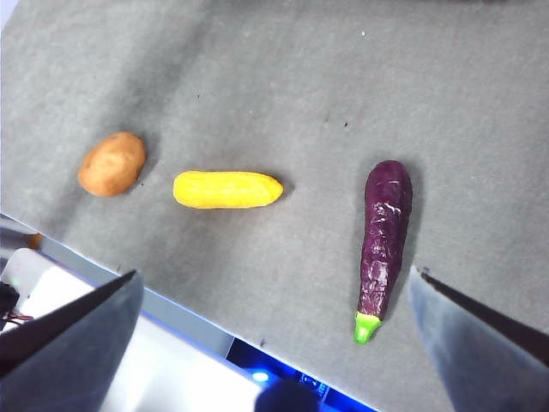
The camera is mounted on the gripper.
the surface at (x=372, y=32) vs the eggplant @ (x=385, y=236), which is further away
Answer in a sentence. I'd go with the surface at (x=372, y=32).
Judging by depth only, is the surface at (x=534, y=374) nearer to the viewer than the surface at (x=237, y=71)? yes
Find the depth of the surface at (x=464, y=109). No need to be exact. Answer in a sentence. The depth is 0.38m.
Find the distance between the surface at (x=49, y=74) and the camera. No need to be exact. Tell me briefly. Maybe 0.67m.
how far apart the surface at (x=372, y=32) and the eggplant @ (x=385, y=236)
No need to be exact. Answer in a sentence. I'd say 0.25m.
